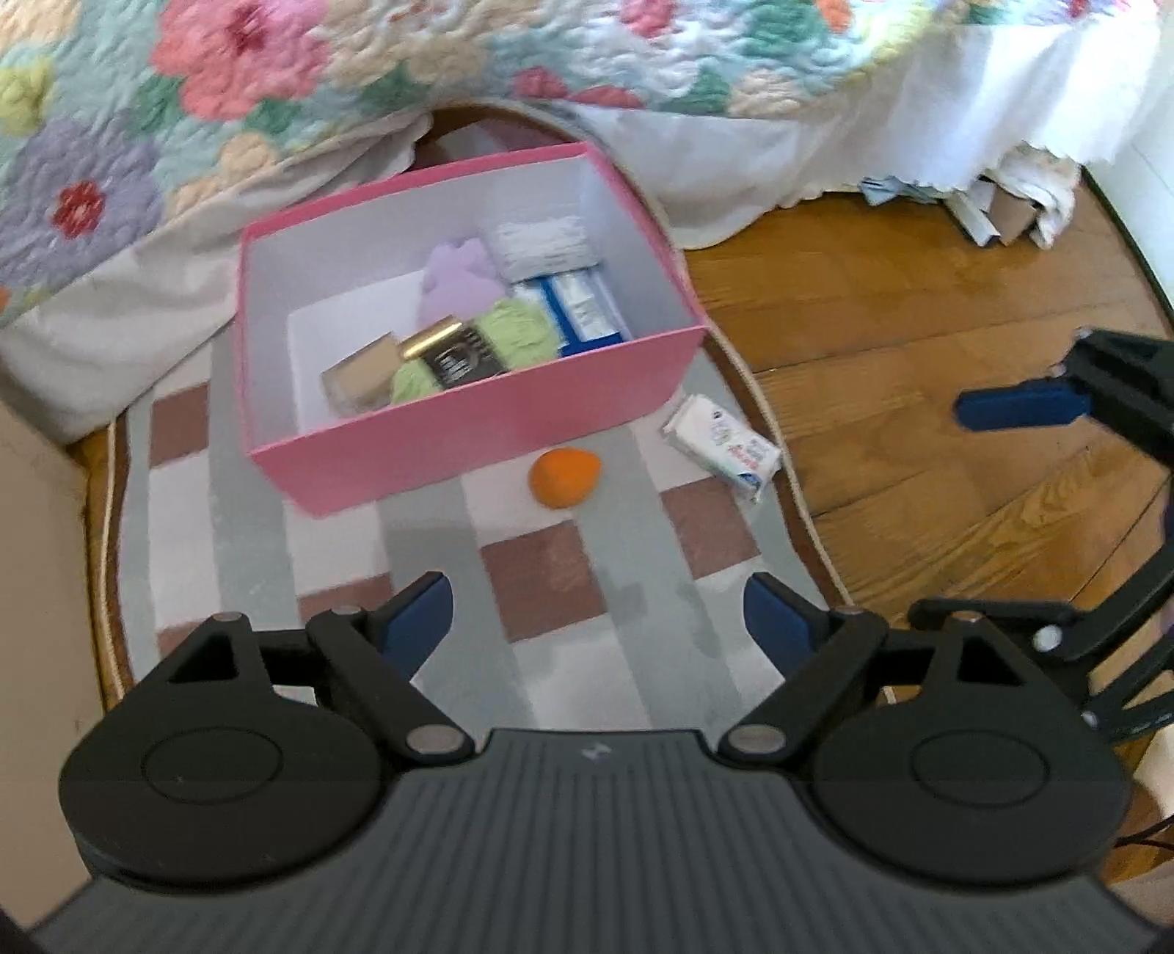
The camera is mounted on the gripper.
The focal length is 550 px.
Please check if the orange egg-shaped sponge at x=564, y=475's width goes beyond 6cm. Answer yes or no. no
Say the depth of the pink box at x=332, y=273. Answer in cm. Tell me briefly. The pink box at x=332, y=273 is at a depth of 40.0cm.
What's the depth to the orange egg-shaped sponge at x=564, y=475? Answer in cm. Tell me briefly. Measured from the camera, the orange egg-shaped sponge at x=564, y=475 is 34.9cm away.
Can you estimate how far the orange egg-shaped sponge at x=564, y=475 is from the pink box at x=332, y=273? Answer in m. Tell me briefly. Straight-line distance, the pink box at x=332, y=273 to the orange egg-shaped sponge at x=564, y=475: 0.261m.
